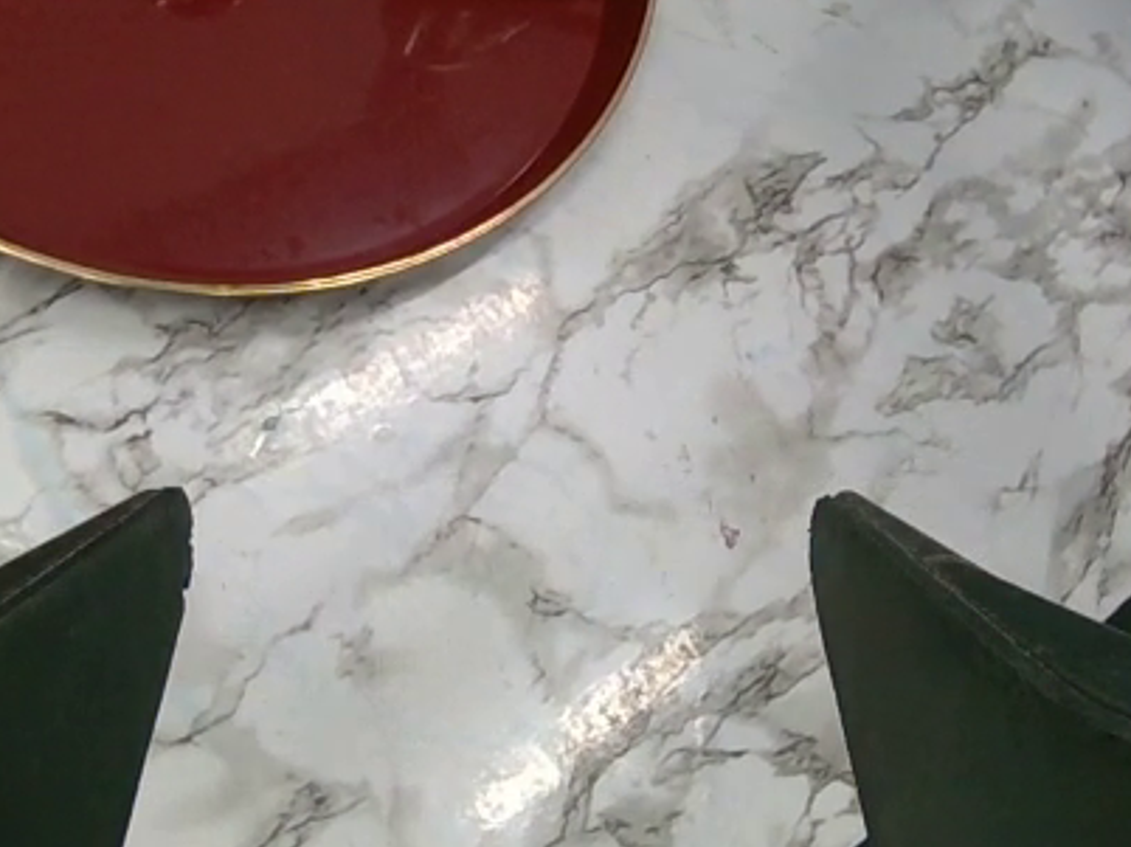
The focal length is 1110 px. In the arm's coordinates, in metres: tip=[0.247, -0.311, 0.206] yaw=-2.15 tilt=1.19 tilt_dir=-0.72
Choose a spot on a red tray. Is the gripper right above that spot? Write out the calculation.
Red tray: at (122, 116)
Going straight down, the gripper lands at: (307, 624)
Gap right in the picture ≈ -0.066 m
Gap up in the picture ≈ 0.148 m
Picture right, in the arm's axes = (cos(yaw), sin(yaw)) = (cos(-2.15), sin(-2.15)) = (-0.547, -0.837)
Picture up, in the arm's axes = (-sin(yaw), cos(yaw)) = (0.837, -0.547)
Move = gap right * picture right + gap up * picture up = -0.066 * (-0.547, -0.837) + 0.148 * (0.837, -0.547) = (0.160, -0.026) m
Target = tip + move = (0.247, -0.311) + (0.160, -0.026) = (0.407, -0.337) m
Distance to move = sqrt(0.160^2 + (-0.026)^2) = 0.162 m
Lined up (within 0.02 m)? 0.162 >= 0.02, so no
